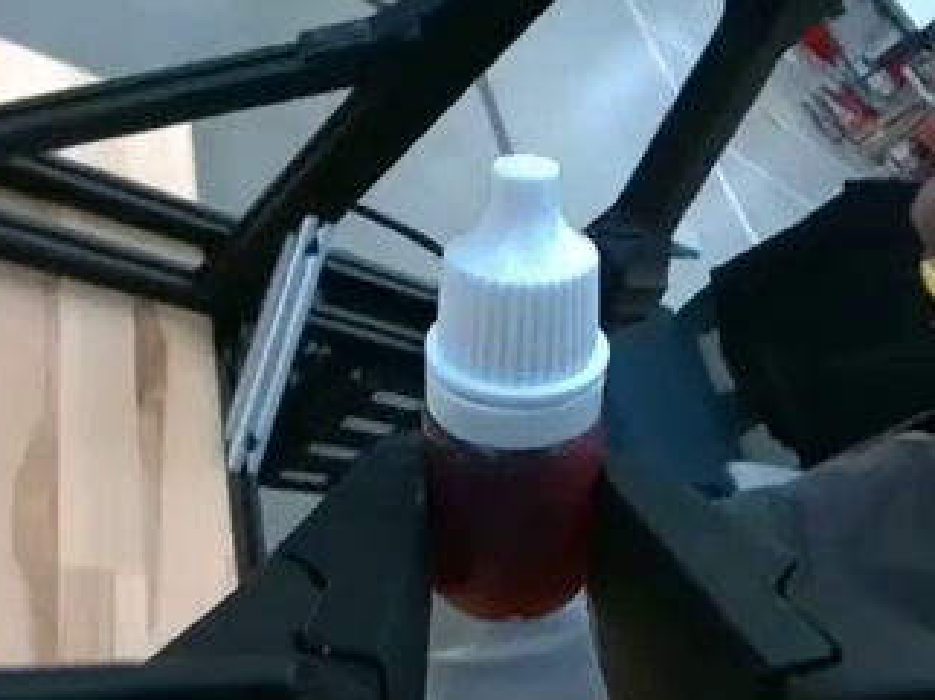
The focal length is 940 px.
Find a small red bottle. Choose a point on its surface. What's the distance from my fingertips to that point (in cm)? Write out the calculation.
Where the fingertips would meet: at (519, 481), depth ≈ 11.0 cm
Small red bottle: at (518, 352), depth ≈ 8.5 cm
Ahead = object depth - fingertip depth = 8.5 - 11.0 = -2.5 cm
Right of the fingertips ≈ -0.2 cm
Down from the fingertips ≈ -1.6 cm
Distance = sqrt(ahead^2 + right^2 + down^2) = sqrt((-2.5)^2 + (-0.2)^2 + (-1.6)^2) = 3.0 cm
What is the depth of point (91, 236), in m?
0.541
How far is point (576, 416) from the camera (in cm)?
8.9
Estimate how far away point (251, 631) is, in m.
0.062
